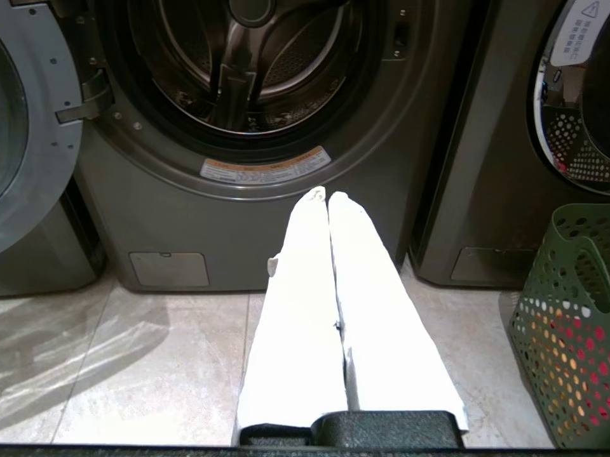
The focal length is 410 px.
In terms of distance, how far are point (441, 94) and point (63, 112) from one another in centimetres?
59.0

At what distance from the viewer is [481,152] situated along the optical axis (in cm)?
74.7

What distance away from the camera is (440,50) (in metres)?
0.642

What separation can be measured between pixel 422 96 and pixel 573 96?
0.230m

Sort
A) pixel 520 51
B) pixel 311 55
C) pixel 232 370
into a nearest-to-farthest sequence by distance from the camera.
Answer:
pixel 520 51 → pixel 232 370 → pixel 311 55

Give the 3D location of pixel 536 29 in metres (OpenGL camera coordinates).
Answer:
(0.331, 0.286, -0.606)

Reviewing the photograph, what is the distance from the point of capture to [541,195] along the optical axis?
801mm

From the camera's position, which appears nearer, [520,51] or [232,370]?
[520,51]

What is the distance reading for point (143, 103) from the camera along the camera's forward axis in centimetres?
67.8

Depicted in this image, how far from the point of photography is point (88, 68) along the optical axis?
62.4 centimetres

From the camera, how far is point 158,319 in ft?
2.991

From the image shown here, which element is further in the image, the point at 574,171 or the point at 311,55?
the point at 311,55

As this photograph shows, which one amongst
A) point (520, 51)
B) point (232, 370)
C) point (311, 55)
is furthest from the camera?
point (311, 55)

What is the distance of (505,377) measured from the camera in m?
0.833

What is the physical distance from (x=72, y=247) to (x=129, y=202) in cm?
22.1

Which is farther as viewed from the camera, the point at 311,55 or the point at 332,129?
the point at 311,55

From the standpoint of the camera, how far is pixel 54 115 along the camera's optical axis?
57.3 centimetres

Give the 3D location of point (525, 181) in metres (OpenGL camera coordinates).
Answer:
(0.407, 0.086, -0.780)

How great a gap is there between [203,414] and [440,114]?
0.693m

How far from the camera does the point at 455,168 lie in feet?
2.587

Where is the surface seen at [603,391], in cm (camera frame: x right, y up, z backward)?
(42.4, -23.3, -59.9)

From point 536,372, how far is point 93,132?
899 millimetres

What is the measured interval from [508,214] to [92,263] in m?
0.908
